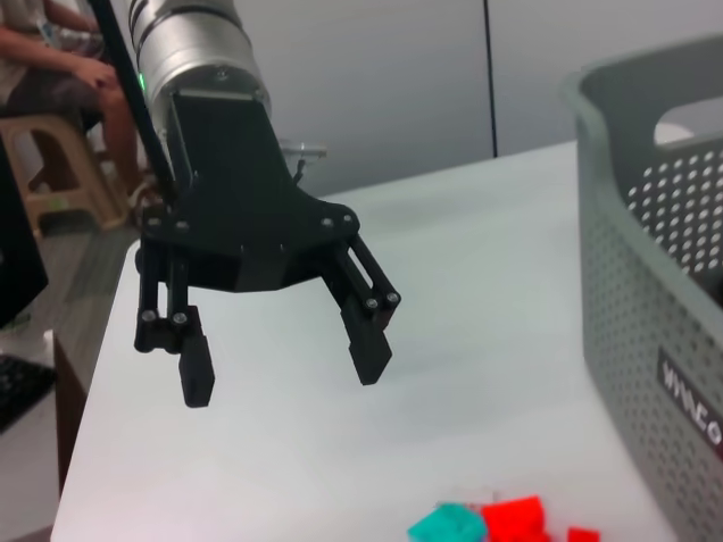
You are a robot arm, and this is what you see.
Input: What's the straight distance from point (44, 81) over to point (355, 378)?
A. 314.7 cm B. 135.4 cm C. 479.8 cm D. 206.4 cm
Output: D
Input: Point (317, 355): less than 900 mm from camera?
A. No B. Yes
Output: B
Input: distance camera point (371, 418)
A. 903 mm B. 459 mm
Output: B
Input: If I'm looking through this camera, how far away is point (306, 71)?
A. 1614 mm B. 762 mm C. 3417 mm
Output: B
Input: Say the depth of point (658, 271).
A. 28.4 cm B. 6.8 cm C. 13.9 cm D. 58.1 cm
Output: A
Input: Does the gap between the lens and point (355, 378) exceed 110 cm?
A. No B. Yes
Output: A
